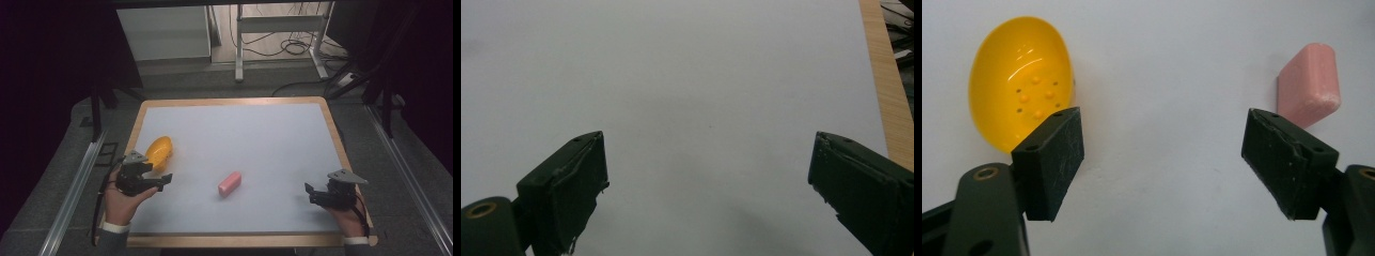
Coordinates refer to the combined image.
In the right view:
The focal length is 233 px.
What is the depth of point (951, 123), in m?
0.208
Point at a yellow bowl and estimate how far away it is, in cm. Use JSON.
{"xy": [1020, 89], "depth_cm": 20.3}
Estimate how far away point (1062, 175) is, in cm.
8.6
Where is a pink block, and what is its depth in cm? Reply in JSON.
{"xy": [1311, 84], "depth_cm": 20.5}
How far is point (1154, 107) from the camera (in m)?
0.237
